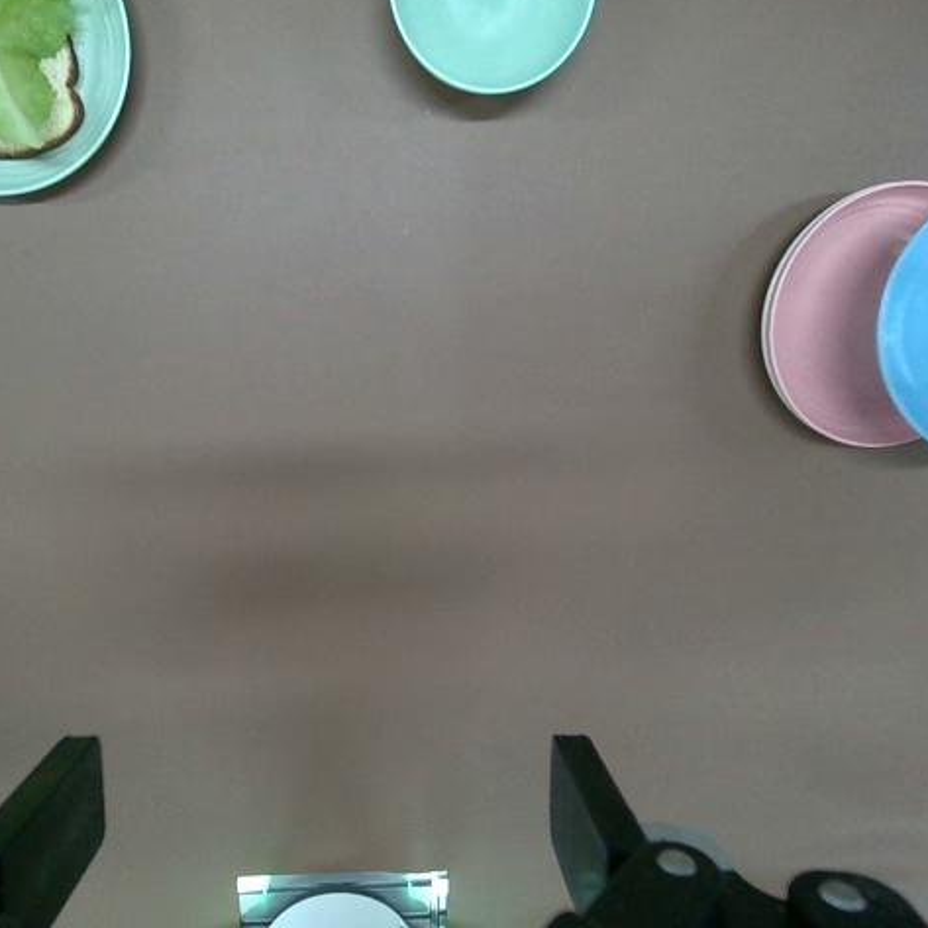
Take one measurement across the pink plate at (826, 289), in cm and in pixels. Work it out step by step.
Real size ~ 18.7 cm
Edges: (830, 437), (872, 188)
Size in pixels = sqrt((872 - 830)**2 + (437 - 188)**2) = 253 px
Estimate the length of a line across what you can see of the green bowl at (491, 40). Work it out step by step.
Real size ~ 11.3 cm
Edges: (405, 40), (579, 40)
Size in pixels = 579 - 405 = 174 px
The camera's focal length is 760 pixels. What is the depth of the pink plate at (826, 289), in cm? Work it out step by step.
Distance from the camera = focal length * real size / size in pixels = 760 * 18.7 / 253 = 56.2 cm
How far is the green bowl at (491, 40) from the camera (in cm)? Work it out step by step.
Distance from the camera = focal length * real size / size in pixels = 760 * 11.3 / 174 = 49.4 cm
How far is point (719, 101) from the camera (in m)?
0.55
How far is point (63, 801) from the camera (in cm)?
13.2
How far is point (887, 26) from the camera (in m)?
0.55
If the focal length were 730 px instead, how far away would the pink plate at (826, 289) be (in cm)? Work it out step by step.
Distance from the camera = focal length * real size / size in pixels = 730 * 18.7 / 253 = 54.0 cm
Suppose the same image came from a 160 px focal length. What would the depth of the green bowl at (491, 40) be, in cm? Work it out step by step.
Distance from the camera = focal length * real size / size in pixels = 160 * 11.3 / 174 = 10.4 cm
